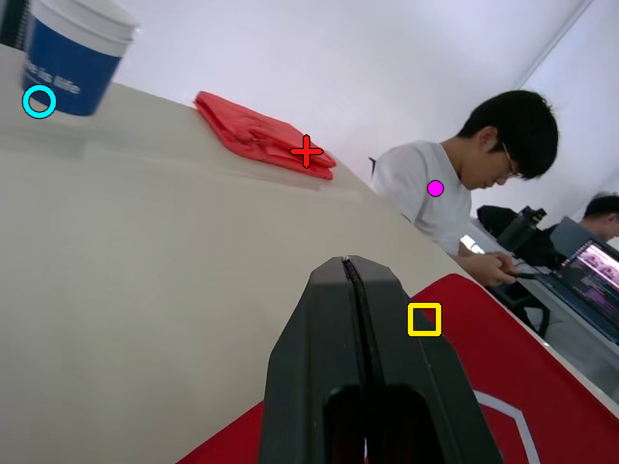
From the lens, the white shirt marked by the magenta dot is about 38.2 inches away.
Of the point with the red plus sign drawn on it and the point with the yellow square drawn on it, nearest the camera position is the point with the yellow square drawn on it.
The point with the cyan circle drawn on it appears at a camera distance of 13.5 inches.
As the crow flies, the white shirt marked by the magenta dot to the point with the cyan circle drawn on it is 33.3 inches.
